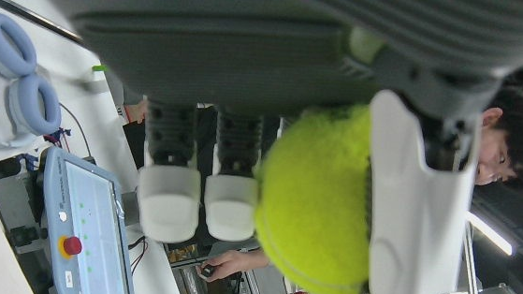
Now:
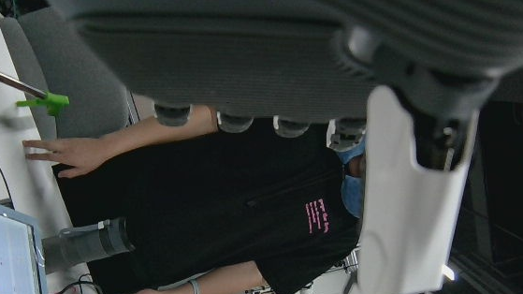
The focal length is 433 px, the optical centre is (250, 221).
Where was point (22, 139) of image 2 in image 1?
[99, 102]
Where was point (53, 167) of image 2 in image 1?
[124, 127]
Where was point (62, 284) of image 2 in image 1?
[136, 236]
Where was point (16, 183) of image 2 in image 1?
[94, 143]
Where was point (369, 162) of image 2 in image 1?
moved
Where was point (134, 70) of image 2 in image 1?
on the gripper
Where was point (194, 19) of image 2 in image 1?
on the gripper
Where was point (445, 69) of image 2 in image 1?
on the gripper
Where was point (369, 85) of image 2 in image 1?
on the gripper
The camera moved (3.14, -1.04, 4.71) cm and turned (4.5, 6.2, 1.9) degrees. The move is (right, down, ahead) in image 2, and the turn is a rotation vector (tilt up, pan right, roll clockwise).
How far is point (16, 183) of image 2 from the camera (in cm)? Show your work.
In image 1: (94, 143)
Lens distortion: small
Corrected for the turn = (94, 143) rotated by (-4.5, -6.2, -1.9) degrees = (39, 181)
Disparity in x = 39 - 16 = 23 px
Pixels from centre = 39 - 250 = -211 px
Depth = (focal length * move right - pixels from centre * move ahead) / disparity = (433 * 3.14 - (-211) * 4.71) / 23 = (1359.62 - (-993.81)) / 23 = 2353.43 / 23 = 102.3 cm
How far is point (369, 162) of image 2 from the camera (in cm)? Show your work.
In image 1: it moved, so can't triangulate
Depth: about 12.9 cm
